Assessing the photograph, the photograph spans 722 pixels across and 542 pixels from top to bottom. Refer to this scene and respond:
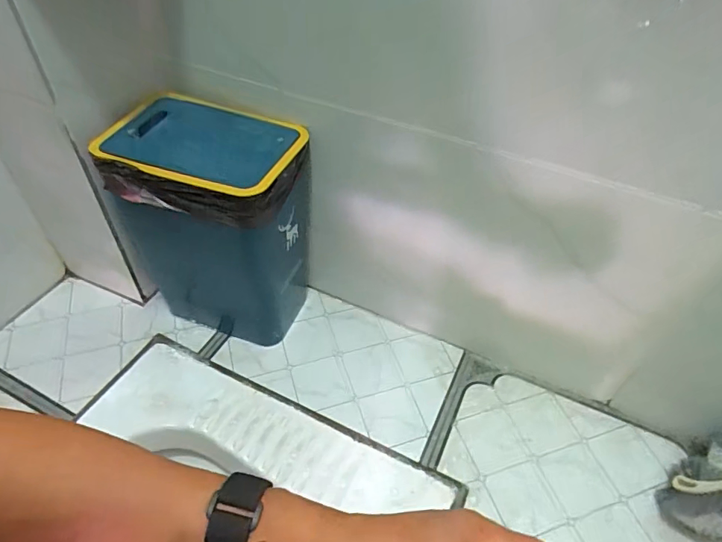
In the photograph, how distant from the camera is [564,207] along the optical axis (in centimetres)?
57.9

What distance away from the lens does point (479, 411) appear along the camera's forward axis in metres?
0.736

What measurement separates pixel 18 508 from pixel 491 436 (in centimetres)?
62.0

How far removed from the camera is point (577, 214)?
0.576 meters

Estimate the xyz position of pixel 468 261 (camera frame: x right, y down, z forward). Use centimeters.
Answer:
(16.1, -1.4, 69.6)

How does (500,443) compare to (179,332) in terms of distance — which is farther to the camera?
(179,332)

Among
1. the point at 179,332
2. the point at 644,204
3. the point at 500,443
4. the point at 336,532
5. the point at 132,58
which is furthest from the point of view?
the point at 179,332

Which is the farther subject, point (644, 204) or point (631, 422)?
point (631, 422)

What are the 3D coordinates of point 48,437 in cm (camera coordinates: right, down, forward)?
(-17.0, 9.0, 25.3)

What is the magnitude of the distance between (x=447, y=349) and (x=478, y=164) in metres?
0.349

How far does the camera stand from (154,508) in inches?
9.57

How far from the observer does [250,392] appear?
74.2cm

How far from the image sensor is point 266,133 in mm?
636

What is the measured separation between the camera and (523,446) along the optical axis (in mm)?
702

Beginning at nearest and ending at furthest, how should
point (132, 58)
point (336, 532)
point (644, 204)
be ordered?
point (336, 532)
point (644, 204)
point (132, 58)

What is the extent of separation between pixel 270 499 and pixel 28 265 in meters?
0.748

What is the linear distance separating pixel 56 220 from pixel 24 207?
0.166 feet

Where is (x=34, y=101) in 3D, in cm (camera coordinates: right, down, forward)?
(-39.2, -20.3, 55.9)

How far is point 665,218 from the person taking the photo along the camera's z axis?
1.706 ft

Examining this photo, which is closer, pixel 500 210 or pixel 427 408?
pixel 500 210

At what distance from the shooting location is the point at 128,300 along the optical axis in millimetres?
844

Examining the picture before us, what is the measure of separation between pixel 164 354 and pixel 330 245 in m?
0.332

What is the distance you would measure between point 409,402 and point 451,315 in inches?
6.29
